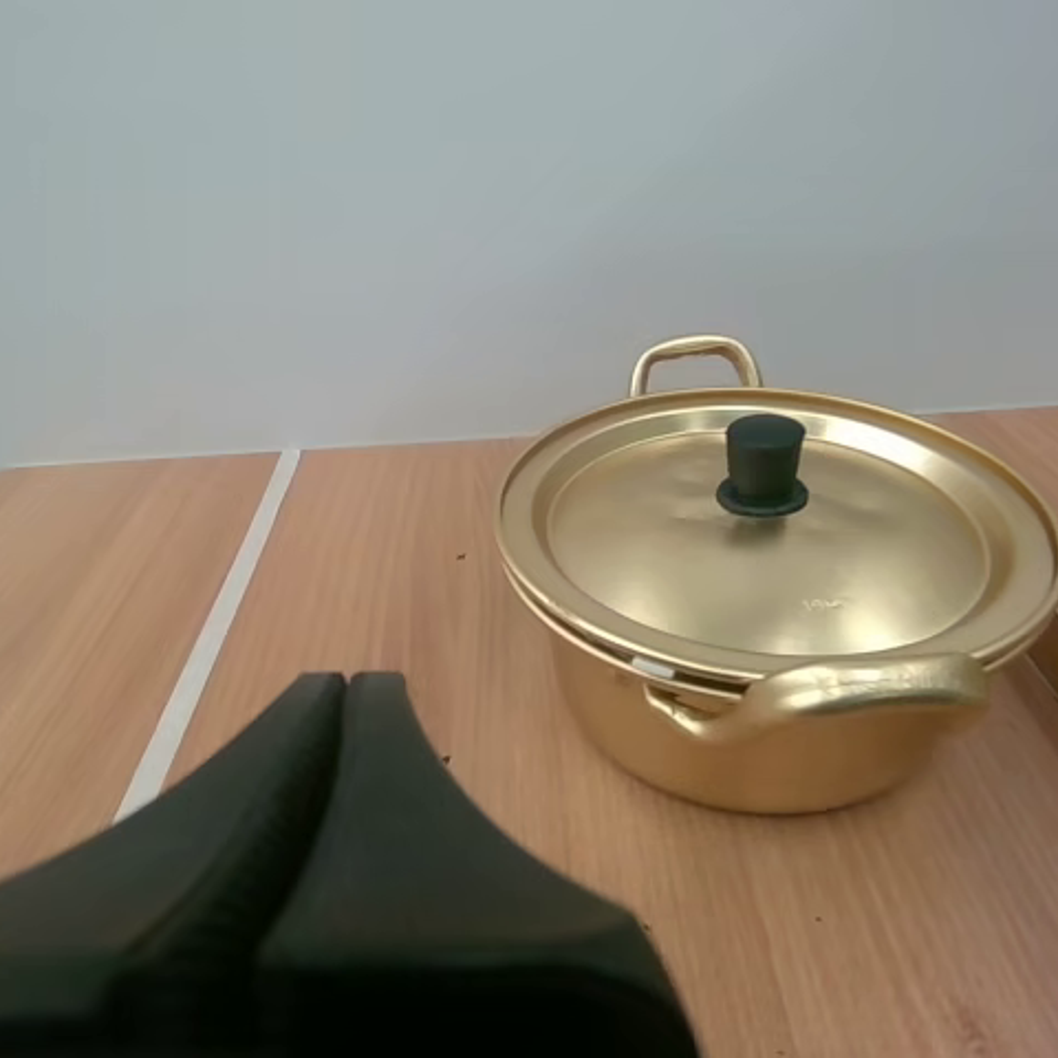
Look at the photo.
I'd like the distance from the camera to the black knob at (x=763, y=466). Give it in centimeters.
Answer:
Maybe 26.1 cm.
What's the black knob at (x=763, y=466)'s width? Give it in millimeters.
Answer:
The black knob at (x=763, y=466): about 21 mm.
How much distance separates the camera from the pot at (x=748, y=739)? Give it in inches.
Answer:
About 8.4 in from the camera.
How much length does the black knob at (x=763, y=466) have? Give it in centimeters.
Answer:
Looks like 3.3 cm.
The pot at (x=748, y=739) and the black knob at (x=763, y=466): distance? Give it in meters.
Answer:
They're about 0.088 m apart.
